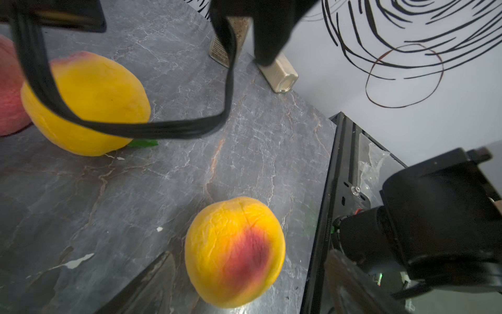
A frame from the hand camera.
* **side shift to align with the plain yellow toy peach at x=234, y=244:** left 10 millimeters
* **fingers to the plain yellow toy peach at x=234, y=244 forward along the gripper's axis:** 15 millimeters
